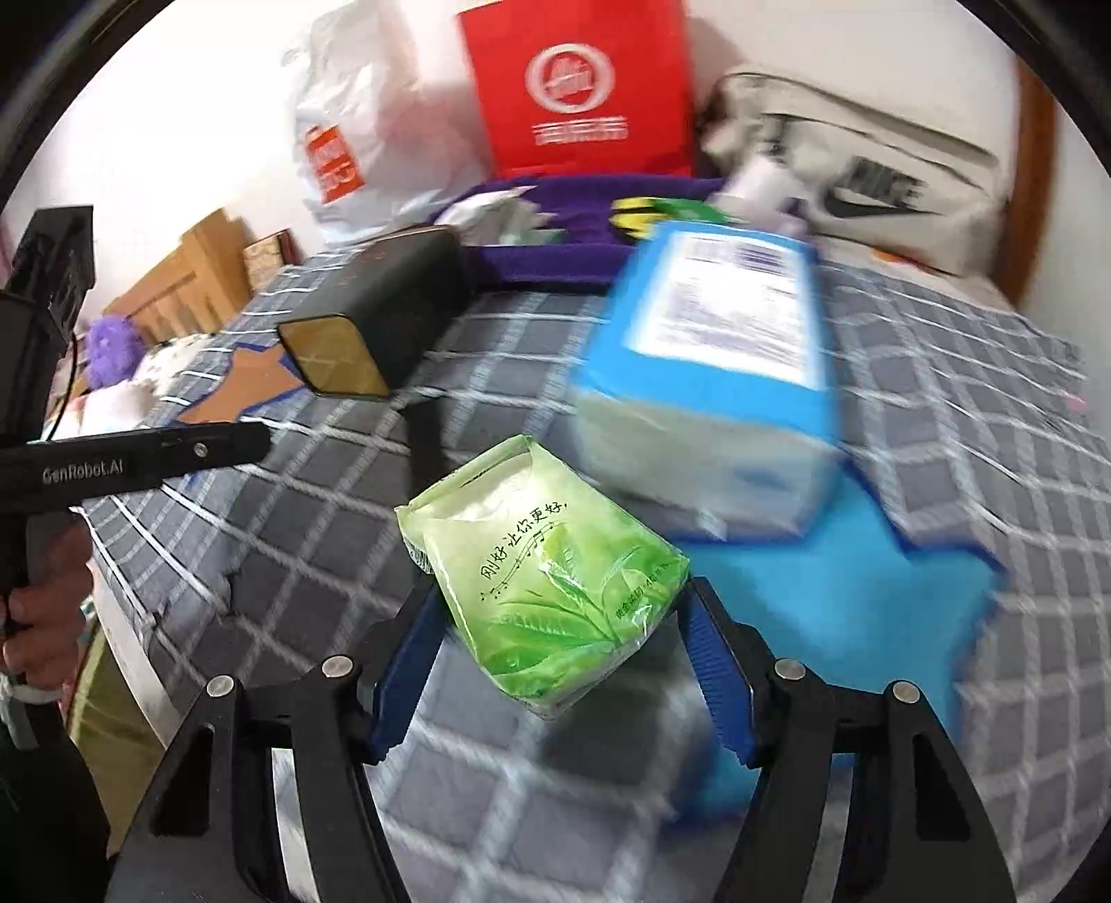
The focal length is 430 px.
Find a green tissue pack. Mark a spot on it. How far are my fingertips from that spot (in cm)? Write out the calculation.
Where the fingertips would meet: at (568, 590), depth: about 12.9 cm
Green tissue pack: at (548, 590), depth: about 10.3 cm
Forward = object depth - fingertip depth = 10.3 - 12.9 = -2.6 cm
Right of the fingertips: about -0.5 cm
Down from the fingertips: about -0.7 cm
Total distance = sqrt(forward^2 + right^2 + down^2) = sqrt((-2.6)^2 + (-0.5)^2 + (-0.7)^2) = 2.7 cm
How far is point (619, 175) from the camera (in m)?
0.367
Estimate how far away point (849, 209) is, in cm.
29.1
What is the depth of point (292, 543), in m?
0.179
